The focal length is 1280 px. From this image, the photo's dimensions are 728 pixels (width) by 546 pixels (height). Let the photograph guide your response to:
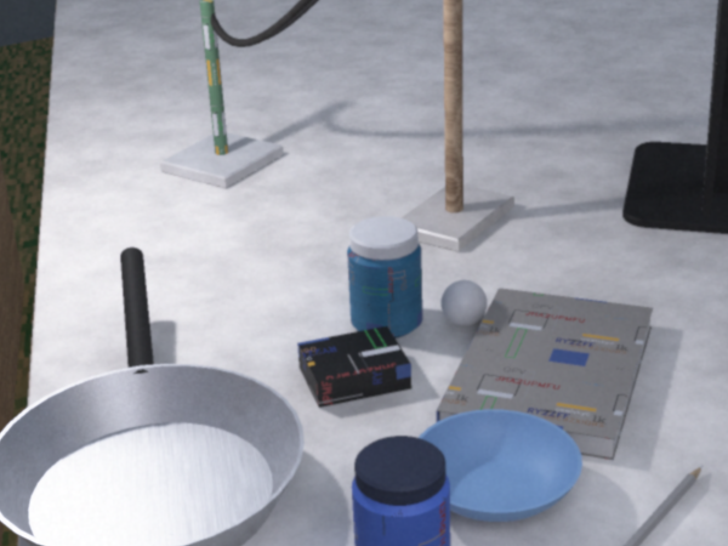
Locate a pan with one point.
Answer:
[144,459]

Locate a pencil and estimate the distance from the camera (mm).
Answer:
(653, 521), 928 mm

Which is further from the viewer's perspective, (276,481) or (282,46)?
(282,46)

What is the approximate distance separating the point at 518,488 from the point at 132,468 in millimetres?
303

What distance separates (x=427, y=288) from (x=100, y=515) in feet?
1.410

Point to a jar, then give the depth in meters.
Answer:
(401,505), 0.813 meters

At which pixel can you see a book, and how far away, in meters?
(555,364), 1.094 meters

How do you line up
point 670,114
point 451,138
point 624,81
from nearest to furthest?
point 451,138 → point 670,114 → point 624,81

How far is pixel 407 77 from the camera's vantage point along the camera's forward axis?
5.905ft

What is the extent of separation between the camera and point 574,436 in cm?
101.0

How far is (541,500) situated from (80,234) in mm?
659

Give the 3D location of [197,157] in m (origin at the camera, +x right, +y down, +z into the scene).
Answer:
(-0.200, -0.139, 1.538)

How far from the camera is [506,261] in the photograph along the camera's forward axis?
1305mm

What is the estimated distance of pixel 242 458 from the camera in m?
1.022

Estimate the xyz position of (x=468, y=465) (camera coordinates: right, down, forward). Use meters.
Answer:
(0.082, 0.150, 1.001)

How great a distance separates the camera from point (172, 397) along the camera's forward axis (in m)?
1.069

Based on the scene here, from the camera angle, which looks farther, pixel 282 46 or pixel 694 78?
pixel 282 46

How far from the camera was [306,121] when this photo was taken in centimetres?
166.5

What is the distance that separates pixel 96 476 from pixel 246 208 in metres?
0.498

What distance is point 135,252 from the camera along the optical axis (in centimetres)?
119.3

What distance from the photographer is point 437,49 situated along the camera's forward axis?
1.901 m
